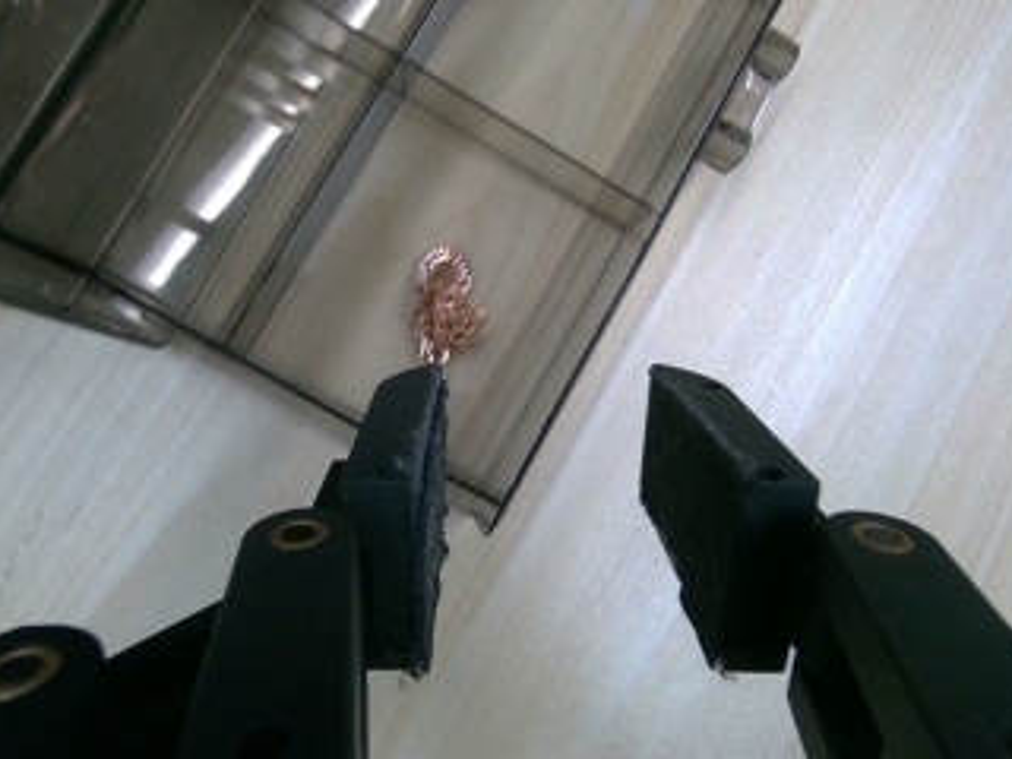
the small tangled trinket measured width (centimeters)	1.5
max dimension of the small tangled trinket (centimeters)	2.6
